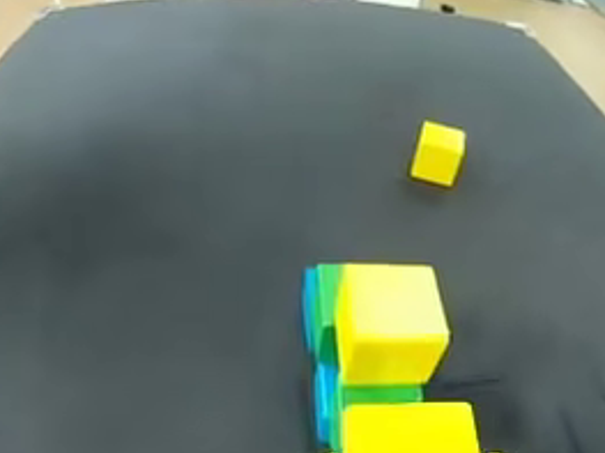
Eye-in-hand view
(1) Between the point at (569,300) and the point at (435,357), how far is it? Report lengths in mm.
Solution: Approximately 172 millimeters.
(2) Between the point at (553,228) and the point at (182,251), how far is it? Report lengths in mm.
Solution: Approximately 247 millimeters.
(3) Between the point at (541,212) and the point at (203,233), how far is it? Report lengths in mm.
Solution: Approximately 233 millimeters.
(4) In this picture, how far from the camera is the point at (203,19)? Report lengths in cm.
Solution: Approximately 51.8 centimeters.
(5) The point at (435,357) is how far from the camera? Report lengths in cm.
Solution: Approximately 14.3 centimeters.
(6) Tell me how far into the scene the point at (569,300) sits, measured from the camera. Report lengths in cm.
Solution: Approximately 26.4 centimeters.
